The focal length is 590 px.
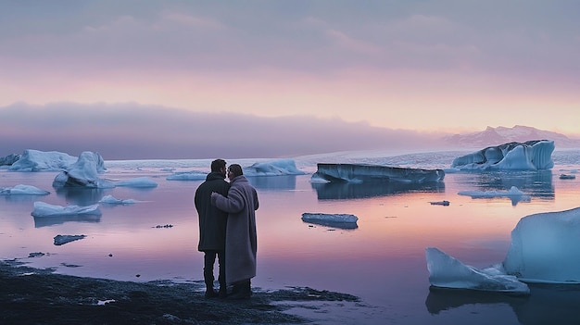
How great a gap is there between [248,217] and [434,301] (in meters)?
1.63

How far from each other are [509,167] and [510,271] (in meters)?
33.8

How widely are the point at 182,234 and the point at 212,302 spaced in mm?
4570

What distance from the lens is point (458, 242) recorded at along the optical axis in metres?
7.98

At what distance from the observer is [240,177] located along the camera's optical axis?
4.82m

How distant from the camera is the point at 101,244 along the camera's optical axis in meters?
7.95

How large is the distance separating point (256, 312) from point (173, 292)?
3.16ft

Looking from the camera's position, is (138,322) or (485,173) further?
(485,173)

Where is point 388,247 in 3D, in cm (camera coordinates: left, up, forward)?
(-125, -108, 751)

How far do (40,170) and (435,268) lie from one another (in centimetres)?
5453

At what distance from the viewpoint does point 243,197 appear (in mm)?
4629

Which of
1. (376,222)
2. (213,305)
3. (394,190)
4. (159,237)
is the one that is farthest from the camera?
(394,190)

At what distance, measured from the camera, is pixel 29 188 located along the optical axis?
19.3 m

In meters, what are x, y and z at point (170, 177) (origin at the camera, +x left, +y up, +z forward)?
(6.36, -0.79, 31.44)

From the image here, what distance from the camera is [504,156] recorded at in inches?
1497

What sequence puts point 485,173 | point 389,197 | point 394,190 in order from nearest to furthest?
1. point 389,197
2. point 394,190
3. point 485,173

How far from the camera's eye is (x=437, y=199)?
1569cm

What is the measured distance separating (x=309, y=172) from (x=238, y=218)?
38.3 m

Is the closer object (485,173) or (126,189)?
(126,189)

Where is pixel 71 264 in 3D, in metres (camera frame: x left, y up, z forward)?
(2.39, -1.11, 6.49)

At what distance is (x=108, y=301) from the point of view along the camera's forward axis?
13.8 ft

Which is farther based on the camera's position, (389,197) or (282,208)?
(389,197)

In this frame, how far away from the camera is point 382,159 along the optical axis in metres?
70.1
